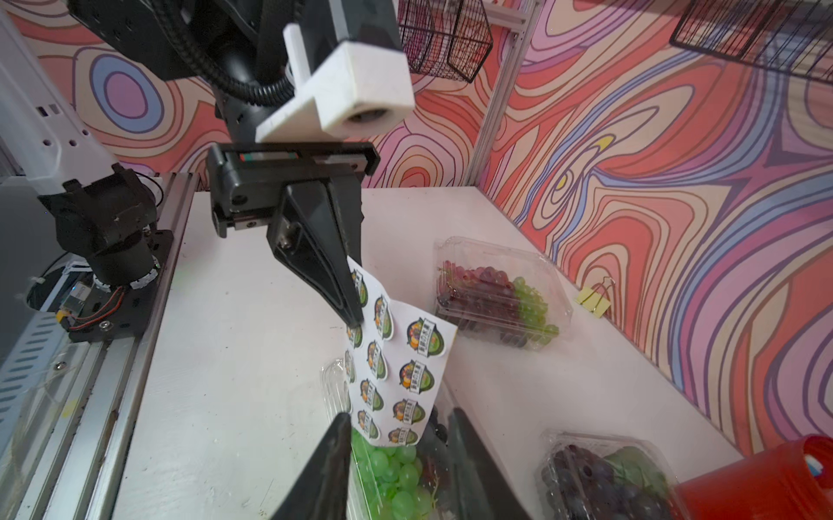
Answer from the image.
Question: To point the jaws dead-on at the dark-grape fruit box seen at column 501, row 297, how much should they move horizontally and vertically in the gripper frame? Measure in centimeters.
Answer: 14.8 cm to the right, then 15.9 cm down.

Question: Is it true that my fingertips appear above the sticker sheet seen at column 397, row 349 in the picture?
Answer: No.

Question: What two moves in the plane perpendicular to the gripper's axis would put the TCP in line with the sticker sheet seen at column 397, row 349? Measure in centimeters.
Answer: 0.4 cm to the left, then 2.2 cm down.

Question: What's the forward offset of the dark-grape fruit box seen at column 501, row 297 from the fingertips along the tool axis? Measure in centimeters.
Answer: Around 31.3 cm.

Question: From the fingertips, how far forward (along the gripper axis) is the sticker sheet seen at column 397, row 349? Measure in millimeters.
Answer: Around 57 mm.

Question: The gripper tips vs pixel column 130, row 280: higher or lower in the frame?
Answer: Lower.

